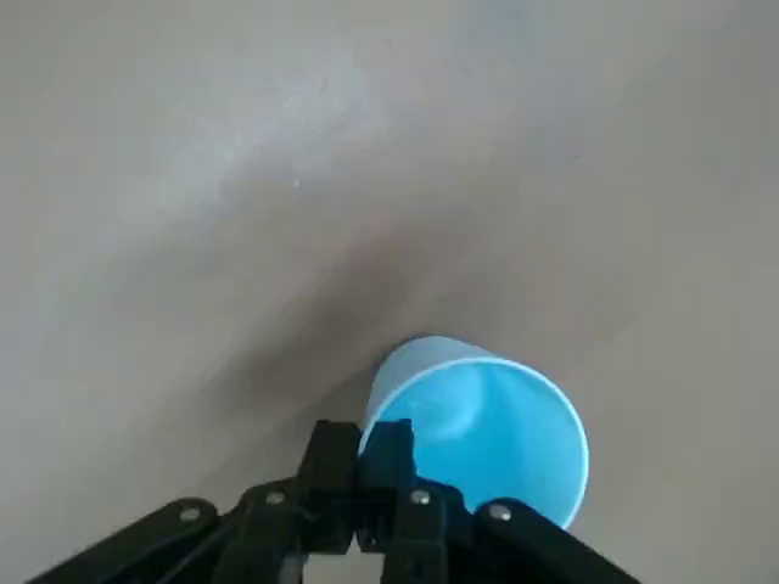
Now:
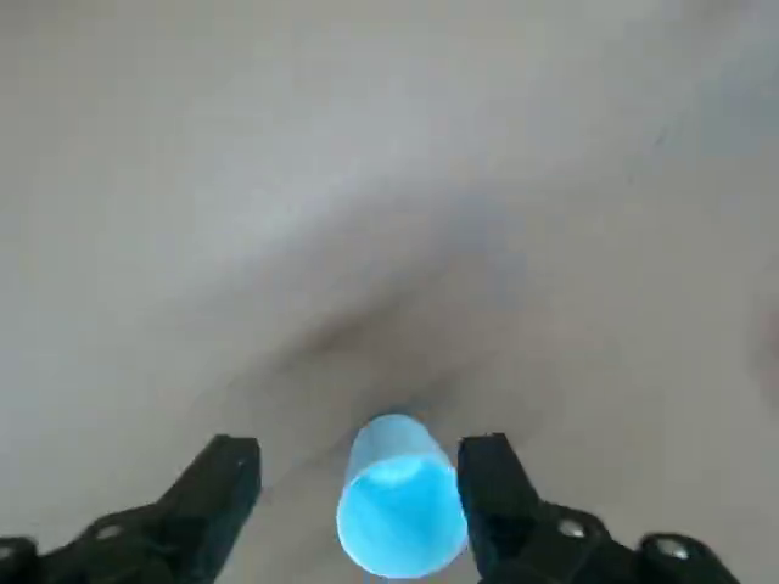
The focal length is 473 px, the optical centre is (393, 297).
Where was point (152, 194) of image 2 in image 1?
out of view
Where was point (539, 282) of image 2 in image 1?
[620, 98]
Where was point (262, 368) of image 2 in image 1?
[206, 276]
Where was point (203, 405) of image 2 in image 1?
[120, 349]
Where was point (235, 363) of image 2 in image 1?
[160, 273]
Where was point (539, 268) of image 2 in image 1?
[619, 74]
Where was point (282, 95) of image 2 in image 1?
out of view
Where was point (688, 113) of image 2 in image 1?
out of view
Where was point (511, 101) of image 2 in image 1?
out of view
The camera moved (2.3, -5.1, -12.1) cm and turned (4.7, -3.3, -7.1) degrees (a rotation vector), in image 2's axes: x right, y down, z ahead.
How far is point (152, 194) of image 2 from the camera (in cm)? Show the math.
Match in image 1: out of view, so can't triangulate
Estimated depth ~ 30.4 cm
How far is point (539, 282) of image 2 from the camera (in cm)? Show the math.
Match in image 1: (620, 98)
Lens distortion: small
With the camera's turn undone = (620, 98) rotated by (-4.7, 3.3, 7.1) degrees = (668, 168)
Shift in x = 668 - 539 = 129 px
Pixels from centre = 668 - 393 = 275 px
Depth = (focal length * move right - pixels from centre * move ahead) / shift = (473 * 2.3 - 275 * (-12.1)) / 129 = (1087.9 - (-3327.5)) / 129 = 4415.4 / 129 = 34.2 cm
